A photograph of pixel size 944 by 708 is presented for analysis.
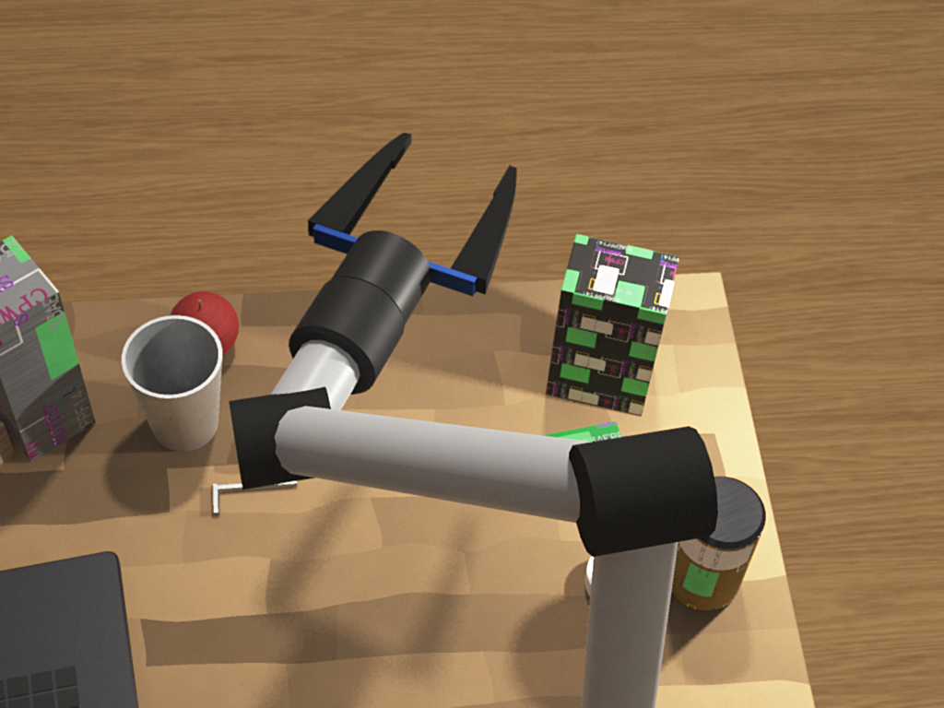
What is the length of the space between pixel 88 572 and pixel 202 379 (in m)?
0.199

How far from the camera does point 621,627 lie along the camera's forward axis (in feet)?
2.980

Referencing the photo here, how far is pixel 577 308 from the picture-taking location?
54.07 inches

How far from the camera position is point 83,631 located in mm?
1329

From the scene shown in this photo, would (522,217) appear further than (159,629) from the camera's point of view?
Yes

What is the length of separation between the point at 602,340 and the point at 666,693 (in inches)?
11.89

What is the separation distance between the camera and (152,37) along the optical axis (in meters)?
3.011

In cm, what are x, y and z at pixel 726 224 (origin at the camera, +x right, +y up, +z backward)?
(44.2, 22.5, -282.1)

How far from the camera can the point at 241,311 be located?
1.530 meters

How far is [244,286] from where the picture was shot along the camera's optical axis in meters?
2.702

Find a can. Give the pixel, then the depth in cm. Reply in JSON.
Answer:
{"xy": [722, 553], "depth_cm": 128.5}

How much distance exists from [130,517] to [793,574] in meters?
1.315

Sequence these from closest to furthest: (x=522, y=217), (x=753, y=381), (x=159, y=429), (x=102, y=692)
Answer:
(x=102, y=692) → (x=159, y=429) → (x=753, y=381) → (x=522, y=217)

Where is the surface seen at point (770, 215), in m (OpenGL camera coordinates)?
(0.520, 0.242, -2.836)

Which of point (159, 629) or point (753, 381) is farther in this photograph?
point (753, 381)

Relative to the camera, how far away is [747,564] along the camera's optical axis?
52.14 inches

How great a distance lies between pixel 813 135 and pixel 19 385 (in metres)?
1.934

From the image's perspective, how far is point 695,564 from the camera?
131.4 cm

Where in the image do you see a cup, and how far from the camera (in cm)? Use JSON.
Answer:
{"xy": [176, 370], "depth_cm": 144.1}
